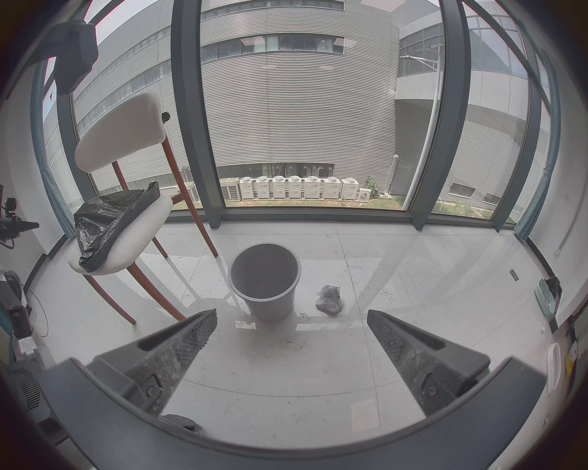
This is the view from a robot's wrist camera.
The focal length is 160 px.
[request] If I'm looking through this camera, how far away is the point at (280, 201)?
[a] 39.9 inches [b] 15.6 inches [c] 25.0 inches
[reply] a
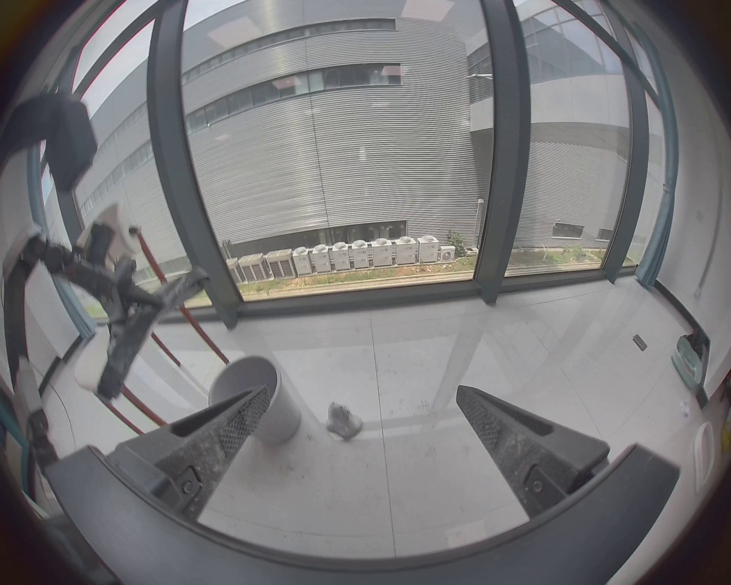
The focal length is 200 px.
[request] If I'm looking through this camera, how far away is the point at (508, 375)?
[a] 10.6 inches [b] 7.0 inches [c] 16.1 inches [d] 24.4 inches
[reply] d
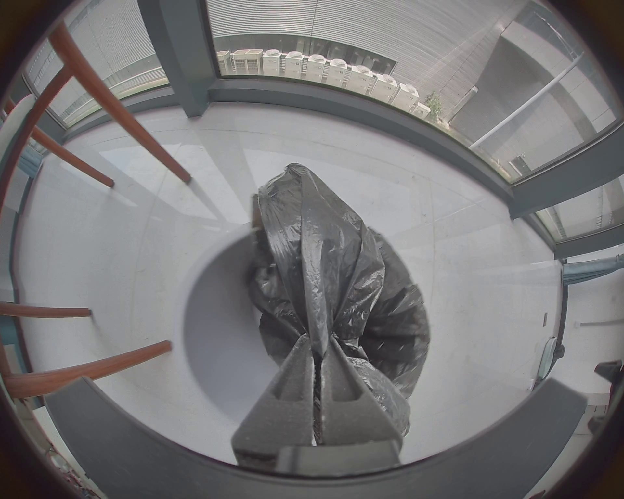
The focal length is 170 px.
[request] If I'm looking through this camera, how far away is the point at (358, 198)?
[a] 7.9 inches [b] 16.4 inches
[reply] b
